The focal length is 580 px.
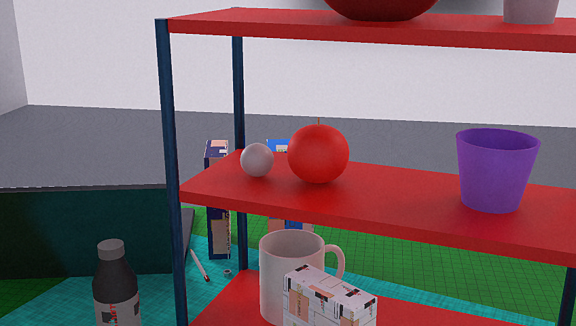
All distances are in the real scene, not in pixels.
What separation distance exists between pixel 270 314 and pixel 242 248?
0.151 m

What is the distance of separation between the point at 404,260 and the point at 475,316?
0.198 metres

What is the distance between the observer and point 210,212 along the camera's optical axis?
952 millimetres

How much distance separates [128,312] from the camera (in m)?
0.695

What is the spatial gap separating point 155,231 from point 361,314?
1.288 feet

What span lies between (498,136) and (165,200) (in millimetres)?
431

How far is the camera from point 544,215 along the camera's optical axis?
629 millimetres

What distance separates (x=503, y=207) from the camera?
630 millimetres

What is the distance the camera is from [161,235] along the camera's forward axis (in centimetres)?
85.2

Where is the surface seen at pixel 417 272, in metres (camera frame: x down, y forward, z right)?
(0.177, 0.941, 0.209)

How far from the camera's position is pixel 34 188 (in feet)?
2.481

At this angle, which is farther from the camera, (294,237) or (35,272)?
(35,272)

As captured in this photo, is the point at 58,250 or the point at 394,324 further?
the point at 58,250

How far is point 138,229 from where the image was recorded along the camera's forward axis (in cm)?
83.6

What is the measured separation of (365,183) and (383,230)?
115 mm

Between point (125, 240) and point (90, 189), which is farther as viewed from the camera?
point (125, 240)

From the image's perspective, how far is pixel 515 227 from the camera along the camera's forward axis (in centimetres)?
60.2

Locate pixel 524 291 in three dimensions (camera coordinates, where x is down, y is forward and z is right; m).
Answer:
(0.196, 0.887, 0.359)

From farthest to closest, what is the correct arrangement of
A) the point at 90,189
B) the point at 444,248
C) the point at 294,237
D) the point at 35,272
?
the point at 444,248
the point at 35,272
the point at 294,237
the point at 90,189

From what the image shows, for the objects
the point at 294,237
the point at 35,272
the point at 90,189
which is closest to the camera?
the point at 90,189

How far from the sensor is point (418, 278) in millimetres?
925

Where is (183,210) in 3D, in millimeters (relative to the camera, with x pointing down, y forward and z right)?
(94, 1143, -204)

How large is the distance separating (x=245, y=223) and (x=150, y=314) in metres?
0.191
